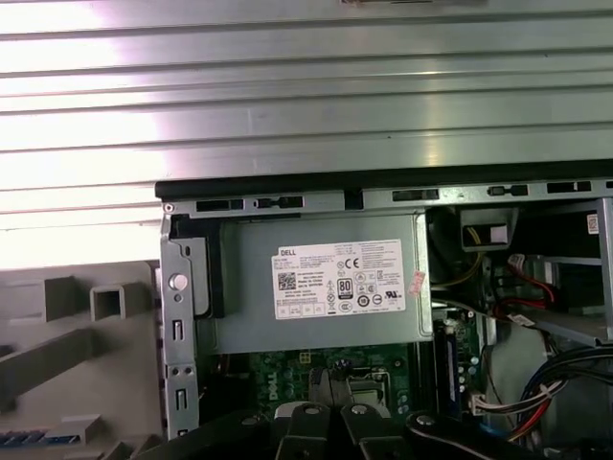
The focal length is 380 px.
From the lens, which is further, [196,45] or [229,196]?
[196,45]

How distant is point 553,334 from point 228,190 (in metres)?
0.31

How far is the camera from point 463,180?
218 mm

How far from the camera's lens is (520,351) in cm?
38.0

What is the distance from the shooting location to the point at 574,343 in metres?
0.32

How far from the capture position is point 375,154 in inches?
15.31

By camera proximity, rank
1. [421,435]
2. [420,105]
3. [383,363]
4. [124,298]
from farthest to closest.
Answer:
[420,105] → [383,363] → [124,298] → [421,435]

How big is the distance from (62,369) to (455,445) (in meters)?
0.35

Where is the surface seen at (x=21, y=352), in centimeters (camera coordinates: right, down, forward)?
(-21.3, 8.8, 28.2)

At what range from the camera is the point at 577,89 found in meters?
0.40

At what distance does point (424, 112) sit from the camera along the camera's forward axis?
39.1cm

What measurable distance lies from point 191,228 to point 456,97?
31.7 cm

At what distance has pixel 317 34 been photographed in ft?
1.28

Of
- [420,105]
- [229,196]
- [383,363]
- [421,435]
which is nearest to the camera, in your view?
[421,435]

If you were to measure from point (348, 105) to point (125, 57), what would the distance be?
9.16 inches

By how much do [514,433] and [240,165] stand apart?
34.8cm

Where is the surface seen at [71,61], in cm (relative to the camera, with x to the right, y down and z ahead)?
(-23.9, -17.7, 38.4)

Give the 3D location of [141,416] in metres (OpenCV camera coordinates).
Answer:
(-0.160, 0.177, 0.367)

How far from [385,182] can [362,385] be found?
22.5 cm

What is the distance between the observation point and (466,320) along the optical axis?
365 millimetres

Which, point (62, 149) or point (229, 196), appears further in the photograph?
point (62, 149)

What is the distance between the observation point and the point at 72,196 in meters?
0.38

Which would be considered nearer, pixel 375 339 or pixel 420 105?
pixel 375 339
